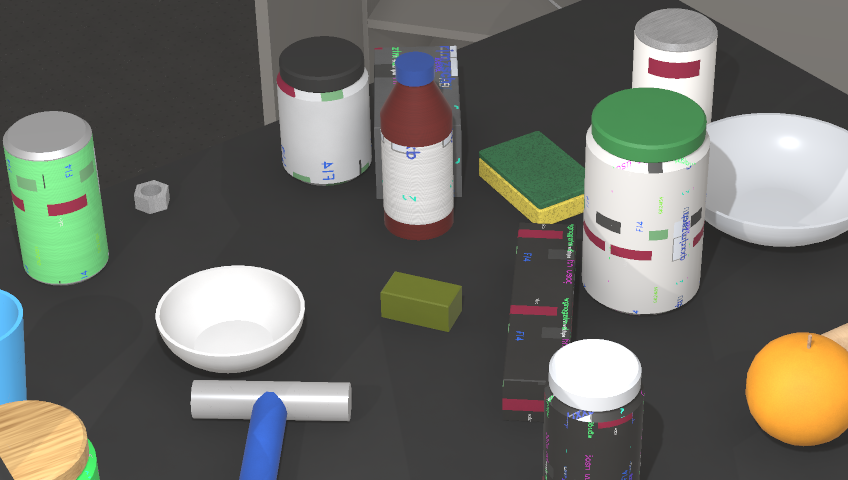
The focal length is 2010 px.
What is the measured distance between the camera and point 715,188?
5.312ft

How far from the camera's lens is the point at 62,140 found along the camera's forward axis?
4.878ft

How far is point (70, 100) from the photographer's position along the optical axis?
3442mm

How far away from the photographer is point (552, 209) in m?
1.587

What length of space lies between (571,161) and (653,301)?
18.5cm

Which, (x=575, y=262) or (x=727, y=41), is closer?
(x=575, y=262)

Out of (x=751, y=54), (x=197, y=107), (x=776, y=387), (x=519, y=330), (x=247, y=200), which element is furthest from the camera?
(x=197, y=107)

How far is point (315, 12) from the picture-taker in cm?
231.9

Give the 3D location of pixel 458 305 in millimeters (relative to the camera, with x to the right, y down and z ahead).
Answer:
(26, 49, 1496)

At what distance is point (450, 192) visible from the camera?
157.8cm

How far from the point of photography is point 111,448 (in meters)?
1.390

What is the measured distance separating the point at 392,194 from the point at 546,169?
0.441ft

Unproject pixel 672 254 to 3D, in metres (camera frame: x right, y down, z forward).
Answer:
(0.181, 0.011, 1.464)

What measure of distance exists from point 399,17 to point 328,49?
912 mm

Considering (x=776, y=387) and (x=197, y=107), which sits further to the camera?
(x=197, y=107)

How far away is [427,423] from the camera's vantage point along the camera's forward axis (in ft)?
4.609

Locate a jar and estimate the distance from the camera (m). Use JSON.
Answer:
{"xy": [593, 413], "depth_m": 1.267}

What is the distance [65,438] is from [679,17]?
2.224 ft
